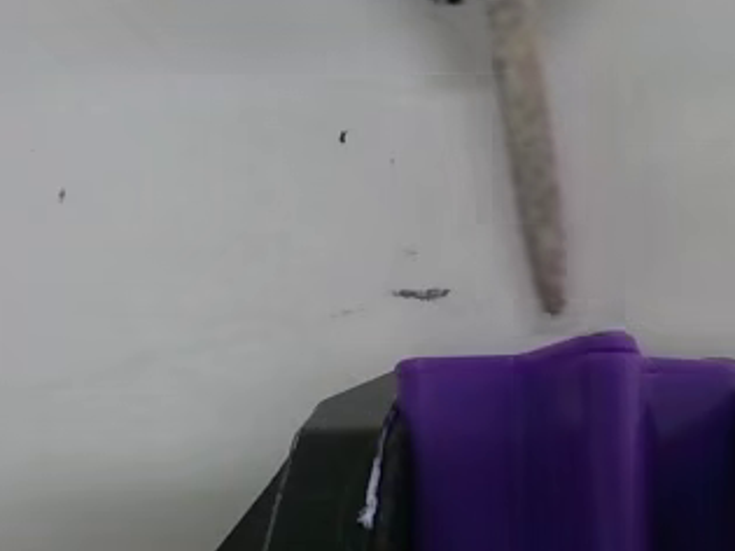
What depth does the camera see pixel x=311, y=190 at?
roughly 0.108 metres
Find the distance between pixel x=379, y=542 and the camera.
roughly 0.069 metres
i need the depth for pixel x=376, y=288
roughly 0.105 metres
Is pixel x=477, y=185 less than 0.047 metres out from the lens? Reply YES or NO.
NO
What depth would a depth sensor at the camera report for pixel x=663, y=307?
roughly 0.101 metres
